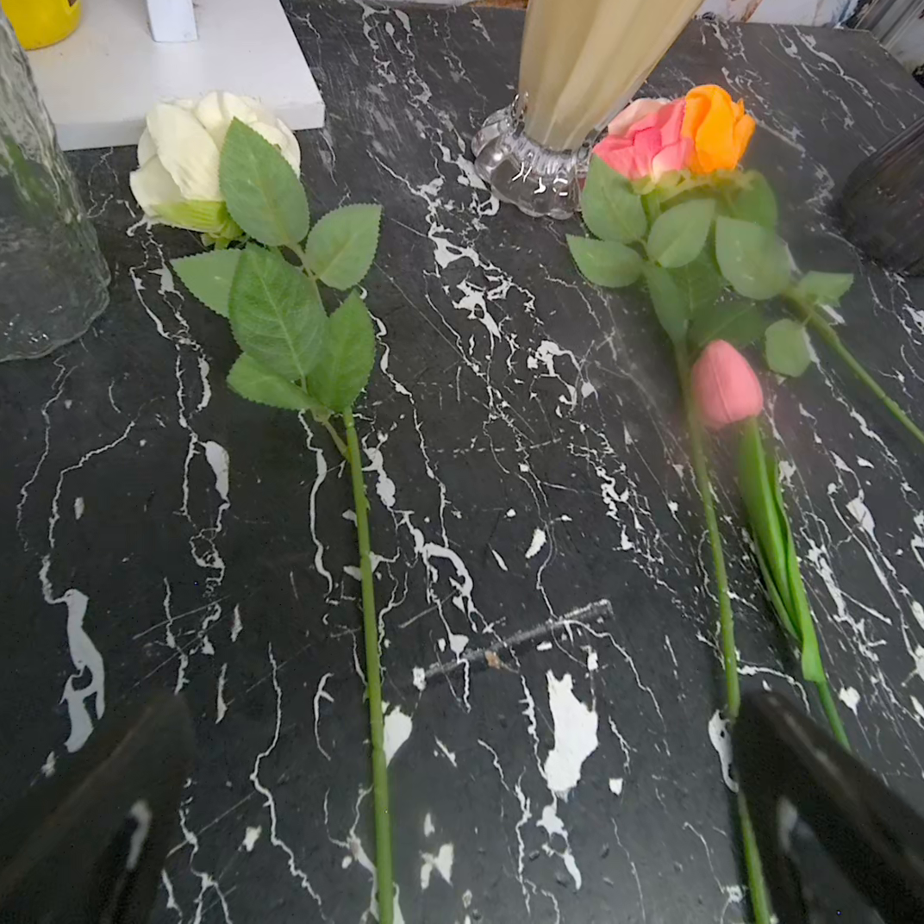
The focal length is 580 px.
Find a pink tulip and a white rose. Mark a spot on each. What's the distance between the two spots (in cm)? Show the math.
Pink tulip: pixel (722, 376), depth ≈ 31.3 cm
White rose: pixel (177, 178), depth ≈ 28.5 cm
Gap in the image plane ≈ 29.5 cm
Depth gap = 31.3 - 28.5 = 2.8 cm
Total distance = √(gap in the image plane² + depth gap²) = √(29.5² + 2.8²) = 29.6 cm
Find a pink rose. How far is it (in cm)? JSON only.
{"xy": [648, 146], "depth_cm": 38.1}
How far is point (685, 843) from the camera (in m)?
0.23
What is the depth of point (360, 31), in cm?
43.0
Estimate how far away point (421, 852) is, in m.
0.21
